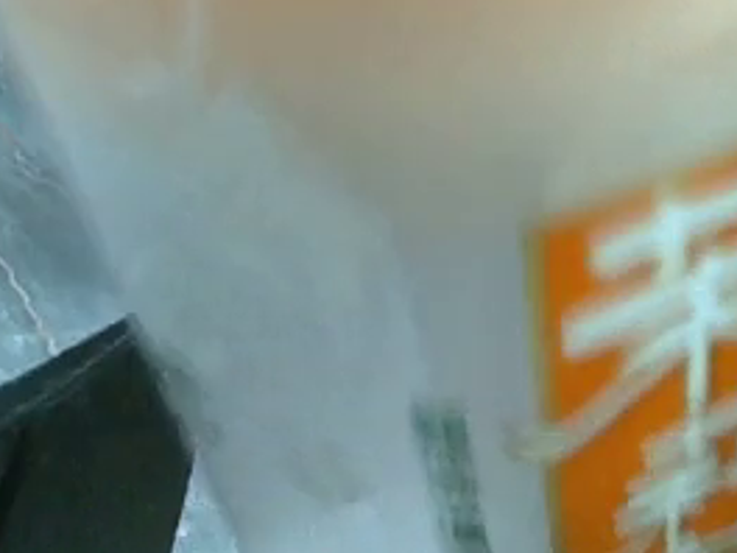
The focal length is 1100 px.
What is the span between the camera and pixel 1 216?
0.506 feet

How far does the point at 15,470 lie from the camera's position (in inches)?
3.93

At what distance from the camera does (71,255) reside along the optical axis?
15.8cm

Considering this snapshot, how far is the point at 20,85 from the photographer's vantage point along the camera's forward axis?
136 mm

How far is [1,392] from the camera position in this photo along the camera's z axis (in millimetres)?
113

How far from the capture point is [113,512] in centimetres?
12.2

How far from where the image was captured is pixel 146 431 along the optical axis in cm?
13.1

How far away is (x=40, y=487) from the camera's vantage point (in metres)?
0.105
